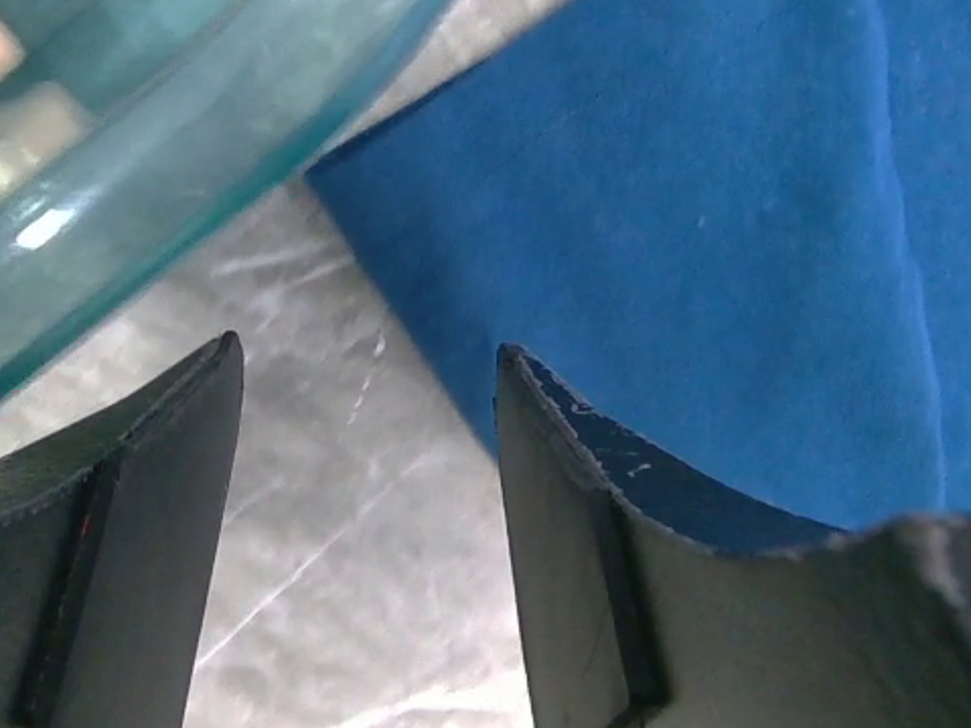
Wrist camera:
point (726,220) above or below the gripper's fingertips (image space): above
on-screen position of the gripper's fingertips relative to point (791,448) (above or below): above
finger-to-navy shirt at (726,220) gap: 92 mm
